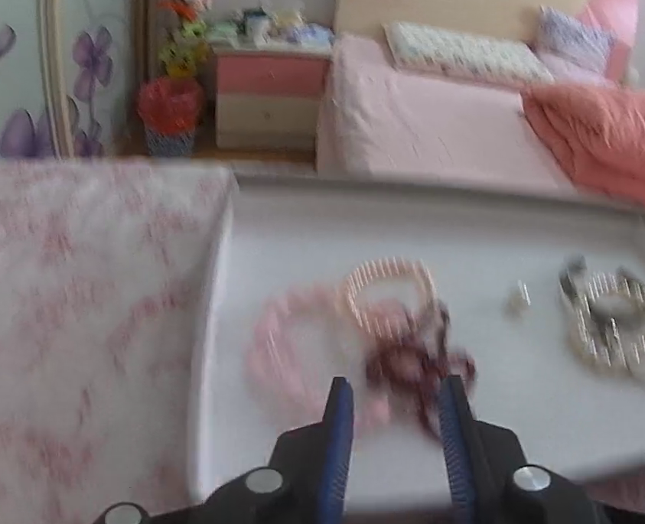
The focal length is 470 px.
Between the surface at x=17, y=148 and the surface at x=55, y=319, how far is it? Use a full sentence. The surface at x=55, y=319 and the surface at x=17, y=148 sit about 120.2 centimetres from each other.
Next: the surface at x=55, y=319 or the surface at x=536, y=284, which is closer to the camera? Use a full sentence. Of the surface at x=55, y=319 and the surface at x=536, y=284, the shallower in depth is the surface at x=55, y=319.
The surface at x=298, y=174 or the surface at x=229, y=349: which one is nearer the camera? Use a full sentence. Between the surface at x=298, y=174 and the surface at x=229, y=349, the one closer to the camera is the surface at x=229, y=349.
